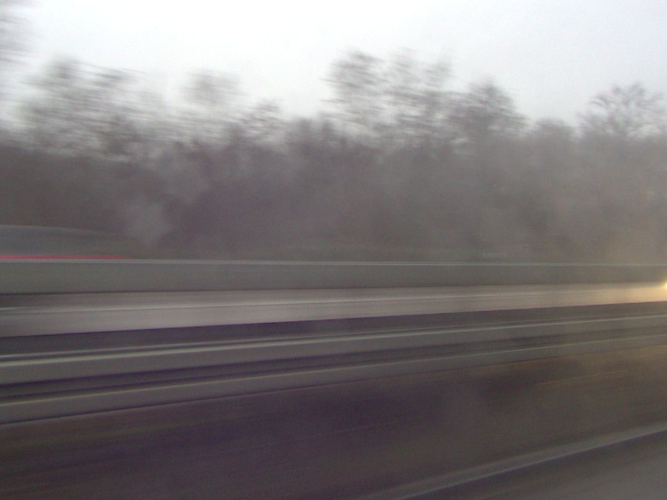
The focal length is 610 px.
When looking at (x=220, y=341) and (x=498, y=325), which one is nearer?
(x=220, y=341)

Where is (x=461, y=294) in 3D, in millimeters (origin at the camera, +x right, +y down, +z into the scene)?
(1103, 376, 5678)

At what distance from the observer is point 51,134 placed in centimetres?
3245

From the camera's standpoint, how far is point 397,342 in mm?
4785

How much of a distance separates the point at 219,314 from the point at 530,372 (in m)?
3.19

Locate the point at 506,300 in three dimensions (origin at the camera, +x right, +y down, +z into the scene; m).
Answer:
(1.51, 0.43, 5.84)

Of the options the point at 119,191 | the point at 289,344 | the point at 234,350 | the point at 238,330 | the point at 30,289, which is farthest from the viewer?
the point at 119,191

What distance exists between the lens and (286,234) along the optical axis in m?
38.8

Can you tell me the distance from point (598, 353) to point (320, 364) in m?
4.98

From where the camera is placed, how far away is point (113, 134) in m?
32.3

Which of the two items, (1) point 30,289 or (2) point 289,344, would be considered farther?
(2) point 289,344

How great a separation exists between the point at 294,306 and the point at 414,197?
46.6 meters

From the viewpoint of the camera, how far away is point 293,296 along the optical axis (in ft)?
14.4

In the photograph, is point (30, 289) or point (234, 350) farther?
point (234, 350)

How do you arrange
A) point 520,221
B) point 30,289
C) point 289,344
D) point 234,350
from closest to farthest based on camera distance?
point 30,289 < point 234,350 < point 289,344 < point 520,221

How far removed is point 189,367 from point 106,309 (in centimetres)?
62

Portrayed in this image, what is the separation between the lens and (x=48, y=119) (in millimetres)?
32565

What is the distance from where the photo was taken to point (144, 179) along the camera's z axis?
37911 millimetres

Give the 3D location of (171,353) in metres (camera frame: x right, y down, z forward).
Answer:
(-0.96, 0.59, 3.54)

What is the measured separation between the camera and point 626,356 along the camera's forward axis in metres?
7.34

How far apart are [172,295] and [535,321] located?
3.54m

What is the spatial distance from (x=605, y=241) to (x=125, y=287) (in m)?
5.11

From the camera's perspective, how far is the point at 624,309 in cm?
777
